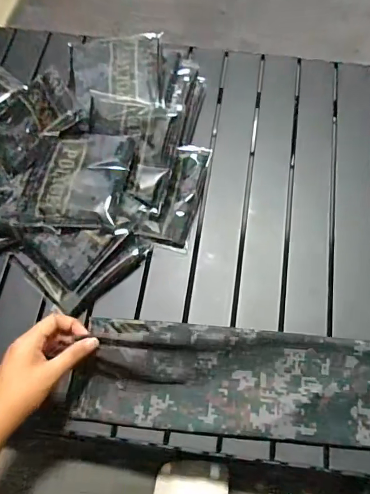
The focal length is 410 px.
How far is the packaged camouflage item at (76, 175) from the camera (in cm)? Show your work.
Edges: (20, 220), (133, 141)
Actual span ≈ 16.7 cm
Span in pixels = √((133 - 20)² + (220 - 141)²) = 138 px
Depth = focal length · actual span / span in pixels = 410 · 16.7 / 138 = 49.6 cm
